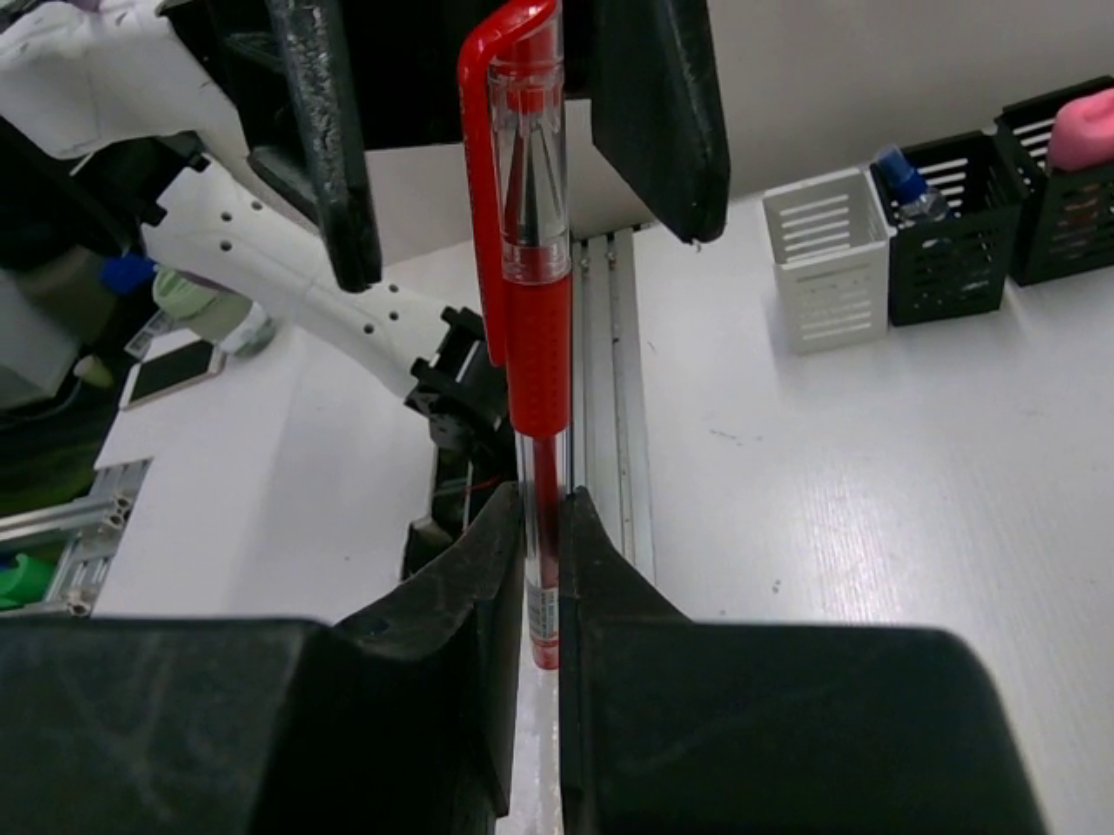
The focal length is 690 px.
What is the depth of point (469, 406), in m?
0.47
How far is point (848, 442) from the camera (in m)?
0.50
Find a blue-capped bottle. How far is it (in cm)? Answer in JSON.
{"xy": [905, 180], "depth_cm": 47.9}
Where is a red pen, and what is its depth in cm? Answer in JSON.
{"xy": [531, 261], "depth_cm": 9.4}
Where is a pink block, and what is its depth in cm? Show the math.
Pixel: (1083, 131)
Endpoints: (1080, 98), (1080, 169)
Size in pixels = 169 − 98 = 71 px
Physical size ≈ 4.3 cm
Distance = focal length × physical size ÷ size in pixels = 690 × 4.3 ÷ 71 = 41.8 cm
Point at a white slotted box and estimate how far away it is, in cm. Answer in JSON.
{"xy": [832, 258], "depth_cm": 46.2}
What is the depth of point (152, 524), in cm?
70.9
